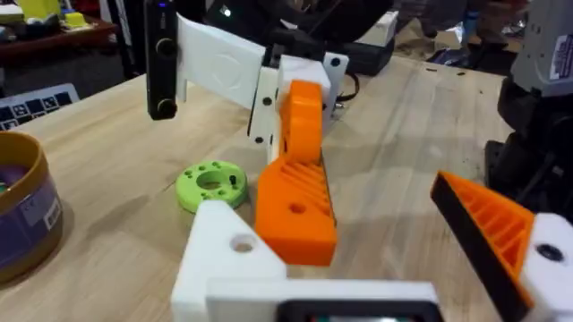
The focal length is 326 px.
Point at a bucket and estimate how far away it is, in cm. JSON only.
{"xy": [21, 215], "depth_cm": 28.4}
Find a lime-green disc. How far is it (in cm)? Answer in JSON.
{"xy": [213, 187], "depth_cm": 42.7}
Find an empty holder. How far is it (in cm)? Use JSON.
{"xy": [189, 189], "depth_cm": 39.4}
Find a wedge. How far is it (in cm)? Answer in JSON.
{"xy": [296, 193], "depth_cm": 17.1}
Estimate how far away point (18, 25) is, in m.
1.231
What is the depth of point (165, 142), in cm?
51.1
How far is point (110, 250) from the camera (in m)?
0.341
